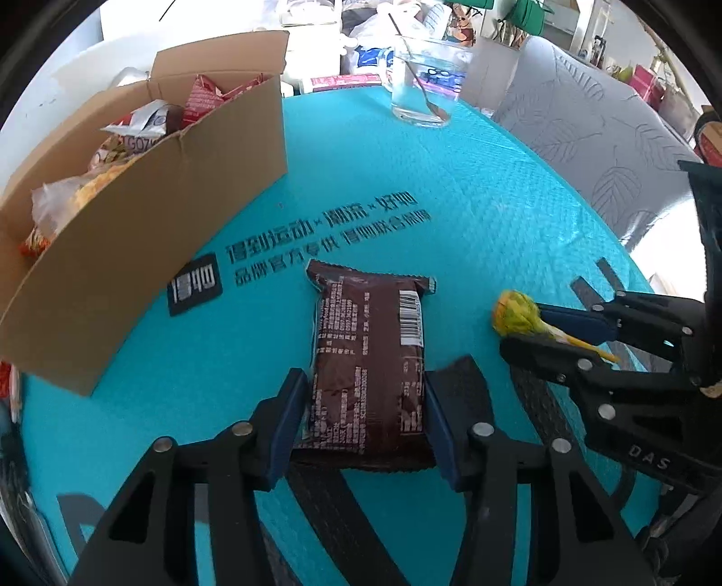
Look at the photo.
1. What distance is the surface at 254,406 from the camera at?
about 12.0 cm
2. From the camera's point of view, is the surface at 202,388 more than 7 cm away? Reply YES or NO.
YES
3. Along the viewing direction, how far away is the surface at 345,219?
about 18.0 cm
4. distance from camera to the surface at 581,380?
about 8.2 cm
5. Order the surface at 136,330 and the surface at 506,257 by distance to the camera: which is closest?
the surface at 136,330
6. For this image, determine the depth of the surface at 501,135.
about 28.4 cm
